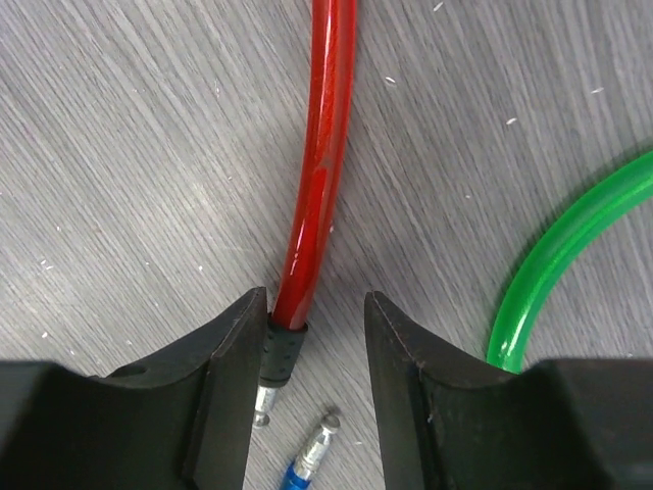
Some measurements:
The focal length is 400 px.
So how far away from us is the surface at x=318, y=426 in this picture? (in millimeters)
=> 180 mm
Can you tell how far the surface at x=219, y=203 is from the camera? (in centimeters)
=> 14.6 cm
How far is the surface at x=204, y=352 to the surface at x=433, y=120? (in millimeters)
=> 102 mm
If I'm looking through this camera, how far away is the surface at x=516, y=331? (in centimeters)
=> 14.9 cm
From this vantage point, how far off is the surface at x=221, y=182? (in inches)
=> 5.6 in
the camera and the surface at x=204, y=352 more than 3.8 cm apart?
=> yes
